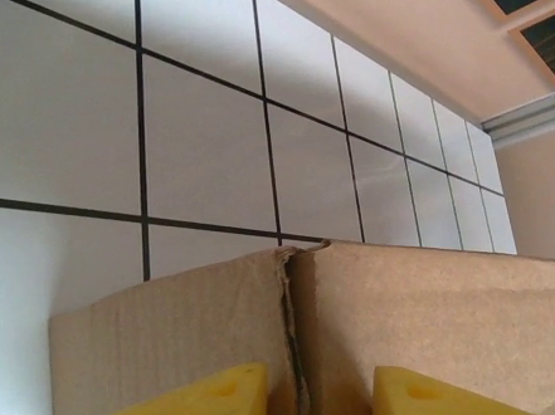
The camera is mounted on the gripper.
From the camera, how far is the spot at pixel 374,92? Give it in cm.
approximately 48.5cm
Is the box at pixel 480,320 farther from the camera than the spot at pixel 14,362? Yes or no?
no
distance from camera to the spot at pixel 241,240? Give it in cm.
approximately 30.4cm
